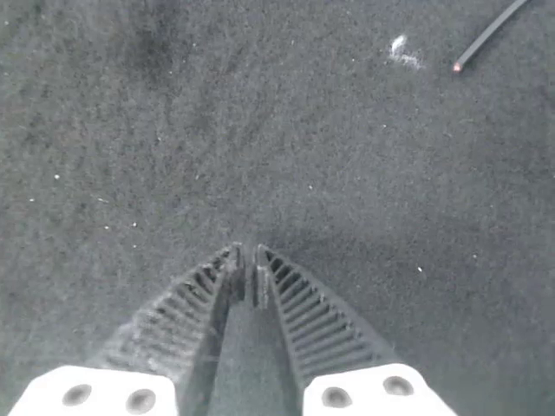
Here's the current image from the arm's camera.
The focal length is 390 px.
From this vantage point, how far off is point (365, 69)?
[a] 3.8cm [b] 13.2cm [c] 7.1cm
[b]
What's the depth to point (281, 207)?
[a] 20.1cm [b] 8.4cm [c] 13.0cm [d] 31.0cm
[c]
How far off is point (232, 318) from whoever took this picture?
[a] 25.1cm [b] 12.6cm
[b]
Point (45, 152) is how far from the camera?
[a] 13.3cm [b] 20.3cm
[a]
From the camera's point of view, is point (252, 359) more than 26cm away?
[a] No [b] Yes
[a]
